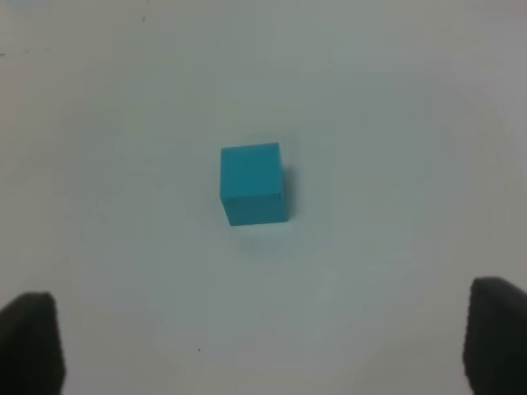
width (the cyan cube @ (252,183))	1.6 inches.
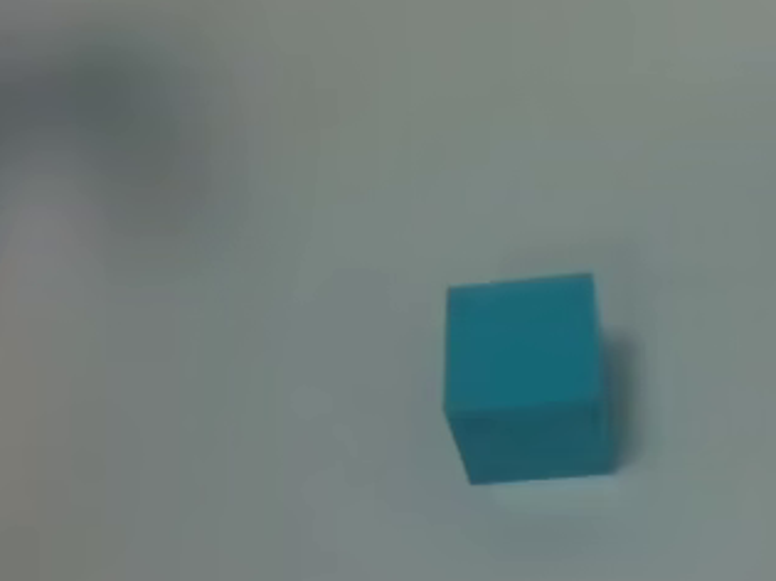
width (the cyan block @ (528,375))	1.7 inches.
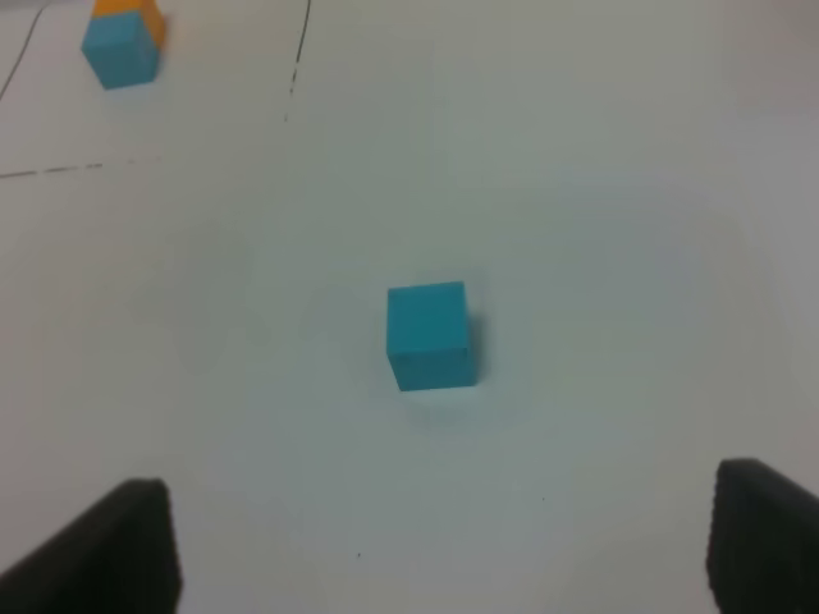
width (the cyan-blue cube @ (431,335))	1.6 inches.
